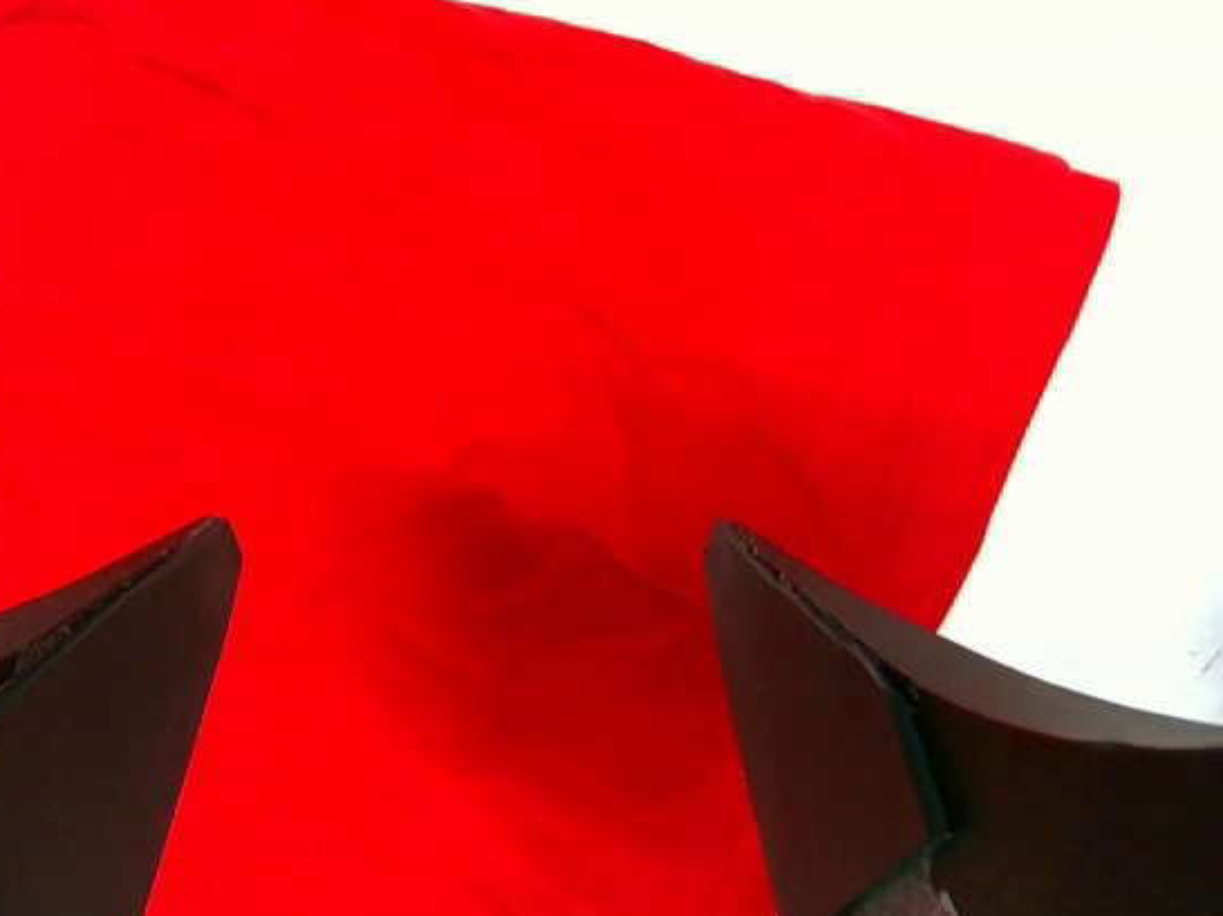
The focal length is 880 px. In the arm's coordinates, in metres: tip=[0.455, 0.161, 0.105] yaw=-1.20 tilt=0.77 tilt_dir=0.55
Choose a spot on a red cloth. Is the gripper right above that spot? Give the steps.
Red cloth: at (184, 225)
Spot straight below the gripper: (539, 460)
Error right in the picture: about -0.097 m
Error up in the picture: about 0.062 m
Picture right, in the arm's axes = (cos(yaw), sin(yaw)) = (cos(-1.20), sin(-1.20)) = (0.362, -0.932)
Picture up, in the arm's axes = (-sin(yaw), cos(yaw)) = (0.932, 0.362)
Move = error right * picture right + error up * picture up = -0.097 * (0.362, -0.932) + 0.062 * (0.932, 0.362) = (0.023, 0.113) m
Goal = tip + move = (0.455, 0.161) + (0.023, 0.113) = (0.478, 0.274) m
Distance to move = sqrt(0.023^2 + 0.113^2) = 0.115 m
Lined up (within 0.02 m)? 0.115 >= 0.02, so no
